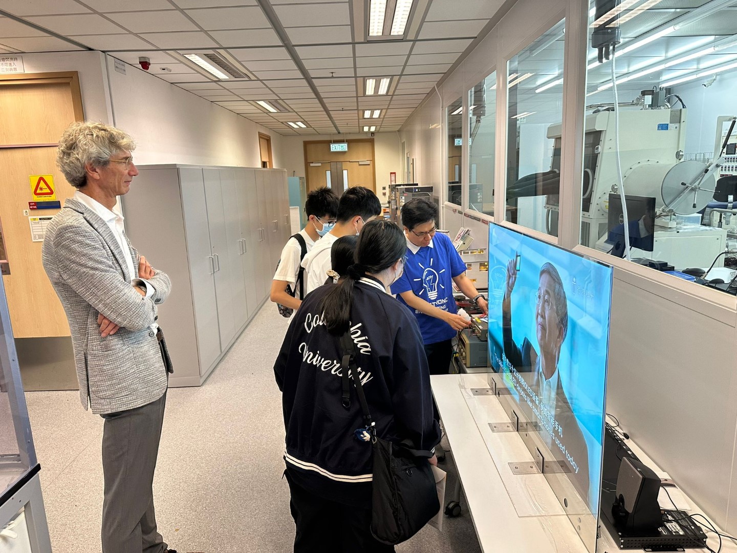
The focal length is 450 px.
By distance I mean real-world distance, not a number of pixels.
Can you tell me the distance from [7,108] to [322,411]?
13.2 ft

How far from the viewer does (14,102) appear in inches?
143

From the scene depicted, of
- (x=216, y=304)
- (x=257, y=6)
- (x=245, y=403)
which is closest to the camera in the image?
(x=257, y=6)

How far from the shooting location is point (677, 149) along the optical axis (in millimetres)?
2176

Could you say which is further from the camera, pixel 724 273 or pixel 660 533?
pixel 724 273

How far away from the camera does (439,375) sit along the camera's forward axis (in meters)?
2.35

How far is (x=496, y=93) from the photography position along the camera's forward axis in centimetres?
356

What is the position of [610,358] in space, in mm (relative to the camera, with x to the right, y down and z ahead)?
(1068, 360, 1977)

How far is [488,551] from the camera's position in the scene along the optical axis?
3.91ft

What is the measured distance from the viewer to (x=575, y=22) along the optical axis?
6.93ft

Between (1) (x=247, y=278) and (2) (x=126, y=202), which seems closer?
(2) (x=126, y=202)

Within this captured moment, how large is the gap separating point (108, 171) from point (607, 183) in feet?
7.16

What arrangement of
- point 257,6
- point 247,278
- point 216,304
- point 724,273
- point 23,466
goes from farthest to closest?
point 247,278 → point 216,304 → point 257,6 → point 724,273 → point 23,466

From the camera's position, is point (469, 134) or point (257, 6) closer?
point (257, 6)

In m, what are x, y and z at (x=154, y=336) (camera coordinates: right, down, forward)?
(-0.81, 0.23, 1.70)

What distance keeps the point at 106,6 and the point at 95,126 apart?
1.80 metres

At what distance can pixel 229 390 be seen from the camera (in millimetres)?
3703

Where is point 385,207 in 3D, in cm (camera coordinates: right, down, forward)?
(42, -169, 1097)

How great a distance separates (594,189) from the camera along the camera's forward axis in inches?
87.3

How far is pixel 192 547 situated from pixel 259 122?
8.62 metres

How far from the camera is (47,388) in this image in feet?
12.5

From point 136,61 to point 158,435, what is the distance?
370 cm

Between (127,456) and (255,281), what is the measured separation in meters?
4.18
